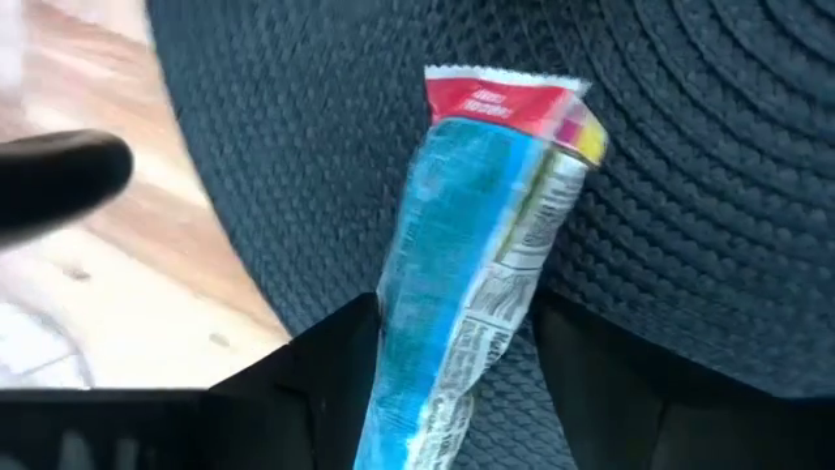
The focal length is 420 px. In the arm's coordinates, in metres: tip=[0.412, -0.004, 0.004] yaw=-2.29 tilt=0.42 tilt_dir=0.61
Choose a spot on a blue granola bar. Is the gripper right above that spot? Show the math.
Blue granola bar: pixel (476, 248)
Where the gripper would land: (460, 312)
Gap right in the image: about 0.006 m
Gap up in the image: about 0.020 m
Image right, in the arm's axes = (cos(yaw), sin(yaw)) = (cos(-2.29), sin(-2.29)) = (-0.659, -0.752)
Image up, in the arm's axes = (-sin(yaw), cos(yaw)) = (0.752, -0.659)
Move = gap right * image right + gap up * image up = 0.006 * (-0.659, -0.752) + 0.020 * (0.752, -0.659) = (0.011, -0.018) m
Goal = tip + move = (0.412, -0.004) + (0.011, -0.018) = (0.423, -0.022) m
Distance to move = sqrt(0.011^2 + (-0.018)^2) = 0.021 m
Lined up (within 0.02 m)? 0.021 >= 0.02, so no
